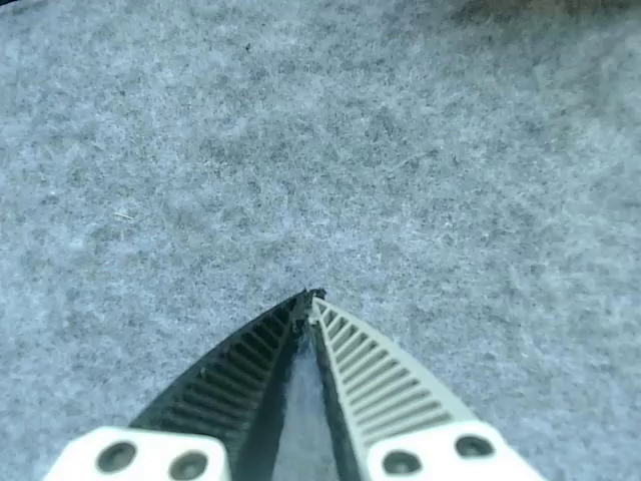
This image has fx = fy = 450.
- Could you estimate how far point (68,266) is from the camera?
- 14 cm
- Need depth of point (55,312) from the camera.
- 14 cm
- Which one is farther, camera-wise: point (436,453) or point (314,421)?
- Point (314,421)
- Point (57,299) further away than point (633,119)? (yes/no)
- Yes
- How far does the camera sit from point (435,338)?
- 13 cm
